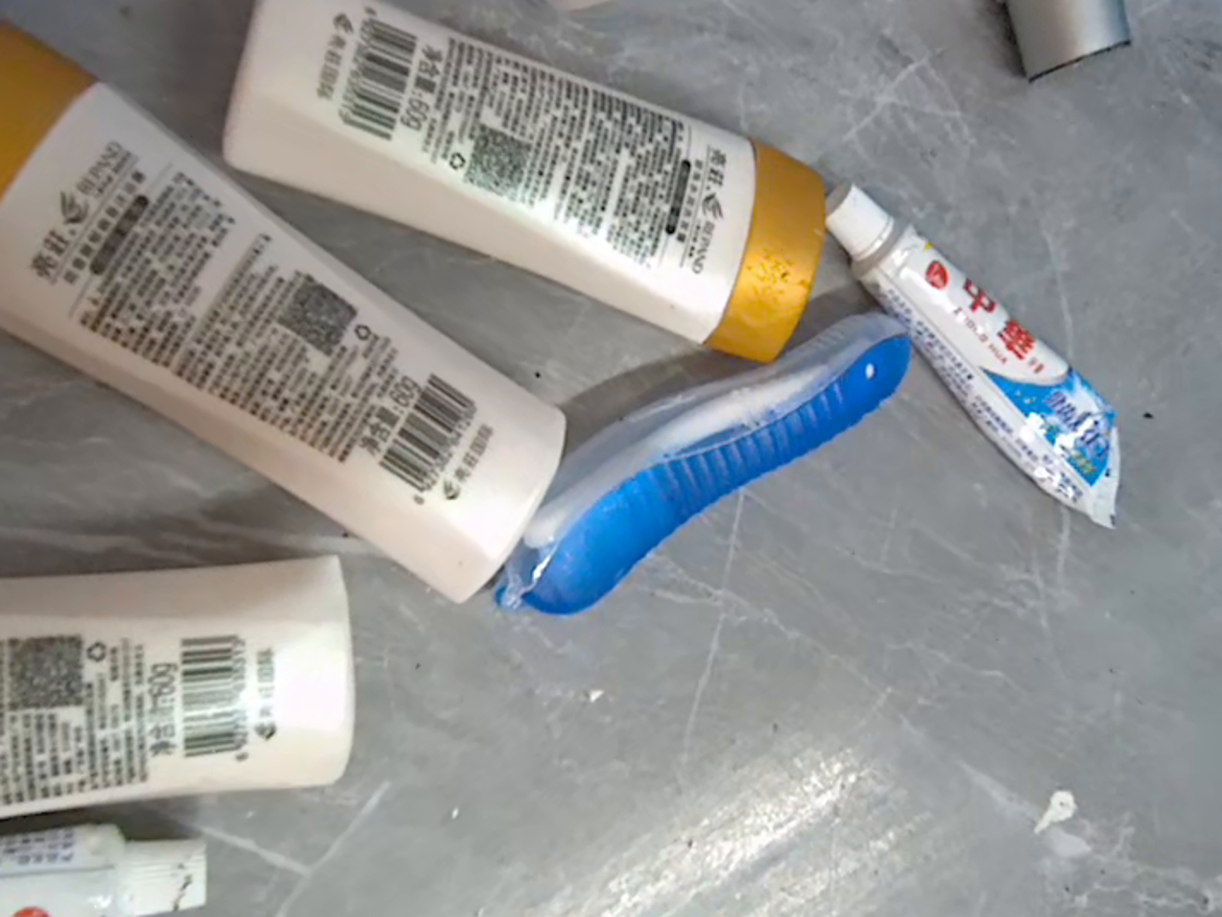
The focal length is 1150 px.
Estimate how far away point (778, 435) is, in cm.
24.8
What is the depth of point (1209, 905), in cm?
30.8
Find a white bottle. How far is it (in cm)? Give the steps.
Location: (400, 117)
Endpoints: (244, 58), (814, 273)
Size in pixels = sqrt((814 - 244)^2 + (273 - 58)^2) = 609 px
Real size: about 11.6 cm
Distance = focal length * real size / size in pixels = 1150 * 11.6 / 609 = 21.9 cm
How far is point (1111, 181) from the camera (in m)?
0.309
